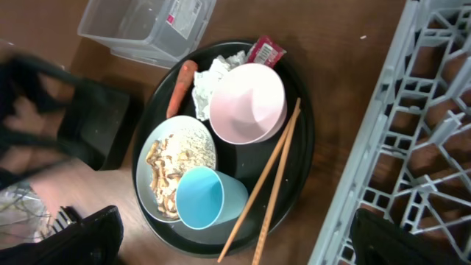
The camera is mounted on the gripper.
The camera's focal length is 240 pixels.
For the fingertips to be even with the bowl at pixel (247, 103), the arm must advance 30.1 cm.
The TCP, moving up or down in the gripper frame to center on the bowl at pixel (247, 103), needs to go 4.8 cm down.
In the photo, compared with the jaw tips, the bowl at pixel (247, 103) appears higher.
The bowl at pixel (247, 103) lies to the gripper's right.
